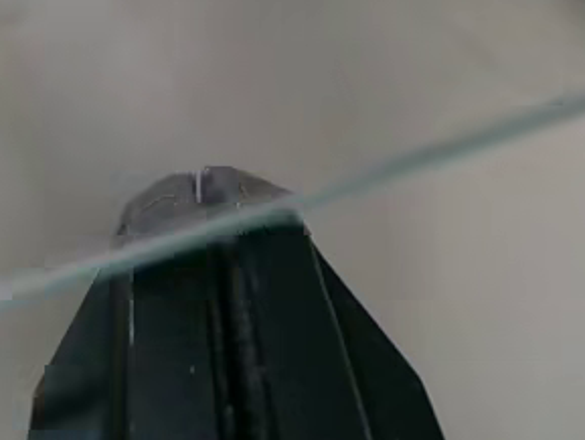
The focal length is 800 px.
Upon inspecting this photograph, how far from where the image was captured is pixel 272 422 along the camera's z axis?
6.1cm

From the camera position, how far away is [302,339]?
66 mm

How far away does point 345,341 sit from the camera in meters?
0.068

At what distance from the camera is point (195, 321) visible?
2.63 inches

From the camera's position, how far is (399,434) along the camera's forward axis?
0.211 ft

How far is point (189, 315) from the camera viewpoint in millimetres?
67

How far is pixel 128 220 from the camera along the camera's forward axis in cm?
7.8

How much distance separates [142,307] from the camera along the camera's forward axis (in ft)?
0.223

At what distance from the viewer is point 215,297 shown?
7.0 centimetres
